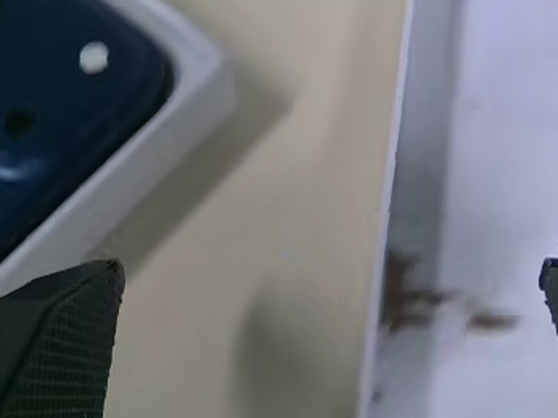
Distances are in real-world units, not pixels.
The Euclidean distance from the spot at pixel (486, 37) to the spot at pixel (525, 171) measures 4 cm.
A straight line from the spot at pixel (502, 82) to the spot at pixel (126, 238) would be 10 cm long.
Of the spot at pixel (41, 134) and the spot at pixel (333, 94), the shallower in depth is the spot at pixel (41, 134).
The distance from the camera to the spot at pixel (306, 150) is 15 cm.
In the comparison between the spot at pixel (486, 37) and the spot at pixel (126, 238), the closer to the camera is the spot at pixel (126, 238).
